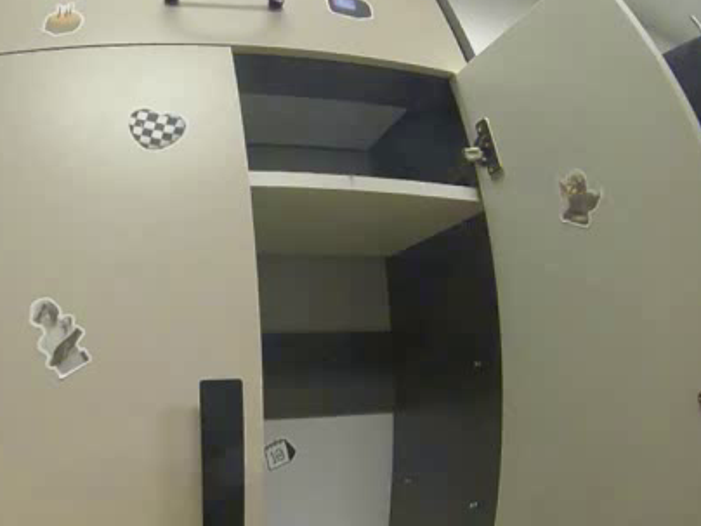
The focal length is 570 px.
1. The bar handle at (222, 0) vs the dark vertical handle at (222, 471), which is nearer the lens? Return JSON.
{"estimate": "dark vertical handle"}
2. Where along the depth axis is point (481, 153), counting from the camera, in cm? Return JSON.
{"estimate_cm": 53.2}
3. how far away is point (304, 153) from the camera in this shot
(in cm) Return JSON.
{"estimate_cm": 77.7}
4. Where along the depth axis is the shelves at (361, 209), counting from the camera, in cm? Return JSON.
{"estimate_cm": 56.1}
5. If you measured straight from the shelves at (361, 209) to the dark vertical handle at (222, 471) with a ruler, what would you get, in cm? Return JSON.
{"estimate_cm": 31.7}
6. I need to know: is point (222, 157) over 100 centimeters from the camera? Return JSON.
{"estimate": false}
